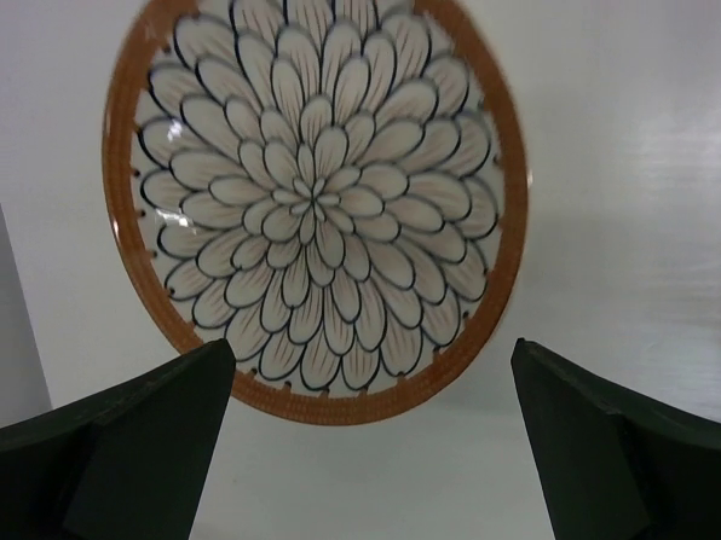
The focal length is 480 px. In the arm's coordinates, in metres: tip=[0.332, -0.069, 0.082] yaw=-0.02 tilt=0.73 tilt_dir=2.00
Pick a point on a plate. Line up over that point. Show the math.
Plate: at (312, 157)
Where the gripper would land: (429, 300)
Error right in the picture: about -0.058 m
Error up in the picture: about 0.062 m
Picture right, in the arm's axes = (cos(yaw), sin(yaw)) = (cos(-0.02), sin(-0.02)) = (1.000, -0.020)
Picture up, in the arm's axes = (-sin(yaw), cos(yaw)) = (0.020, 1.000)
Move = error right * picture right + error up * picture up = -0.058 * (1.000, -0.020) + 0.062 * (0.020, 1.000) = (-0.057, 0.063) m
Target = tip + move = (0.332, -0.069) + (-0.057, 0.063) = (0.275, -0.006) m
Distance to move = sqrt((-0.057)^2 + 0.063^2) = 0.085 m
Already lined up (within 0.02 m)? 0.085 >= 0.02, so no
